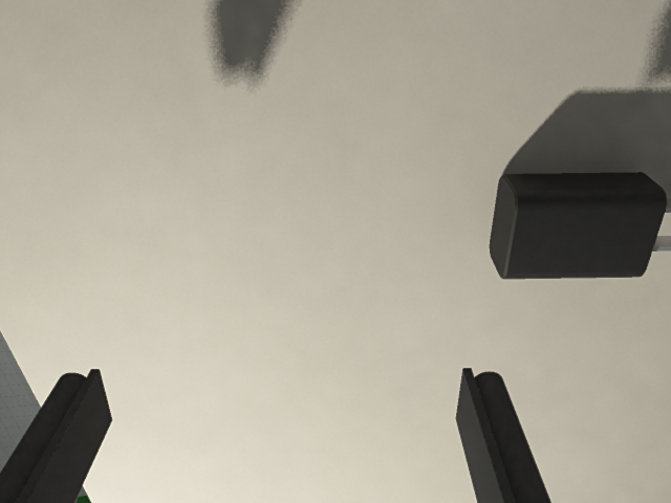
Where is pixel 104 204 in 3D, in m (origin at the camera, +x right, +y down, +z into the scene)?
(-0.069, -0.014, 0.169)

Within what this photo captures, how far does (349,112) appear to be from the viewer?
155 millimetres

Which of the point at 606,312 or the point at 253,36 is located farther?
the point at 606,312

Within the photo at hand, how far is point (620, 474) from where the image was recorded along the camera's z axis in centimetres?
23.5

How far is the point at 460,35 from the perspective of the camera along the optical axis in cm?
14.5

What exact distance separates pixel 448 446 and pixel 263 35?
16.9 cm

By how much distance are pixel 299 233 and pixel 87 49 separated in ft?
0.249

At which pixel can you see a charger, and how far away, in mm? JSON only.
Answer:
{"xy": [583, 224], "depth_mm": 153}

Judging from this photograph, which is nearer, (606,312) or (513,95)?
(513,95)

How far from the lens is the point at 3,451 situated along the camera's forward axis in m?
1.497

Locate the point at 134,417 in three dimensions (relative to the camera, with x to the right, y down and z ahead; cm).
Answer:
(-7.7, 6.3, 21.6)

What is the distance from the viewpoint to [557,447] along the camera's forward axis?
0.743 ft

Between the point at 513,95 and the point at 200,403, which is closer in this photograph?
the point at 513,95

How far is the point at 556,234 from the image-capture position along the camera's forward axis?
154mm

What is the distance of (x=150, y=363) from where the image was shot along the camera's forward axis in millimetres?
202

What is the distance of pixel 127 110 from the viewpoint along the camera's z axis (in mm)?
155
